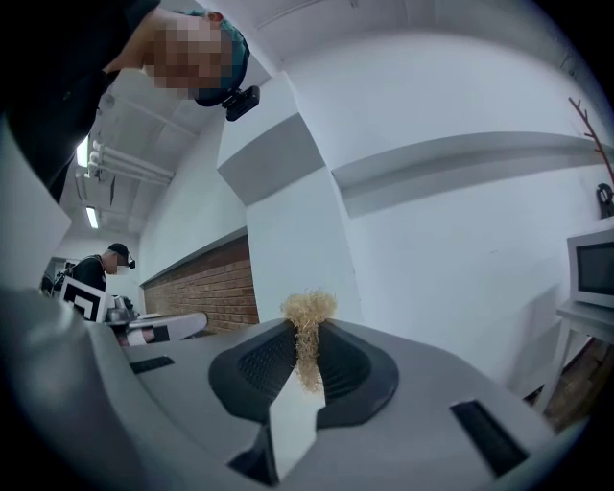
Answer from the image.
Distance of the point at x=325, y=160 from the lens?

That's 46.9 cm.

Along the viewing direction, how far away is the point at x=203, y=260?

The point at x=203, y=260 sits about 106.9 cm away.

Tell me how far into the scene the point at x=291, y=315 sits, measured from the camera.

Its depth is about 9.6 cm.

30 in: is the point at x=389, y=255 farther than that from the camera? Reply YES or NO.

NO.

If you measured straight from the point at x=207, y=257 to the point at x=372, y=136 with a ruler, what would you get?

Roughly 131.1 cm.

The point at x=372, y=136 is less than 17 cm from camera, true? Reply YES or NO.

NO.

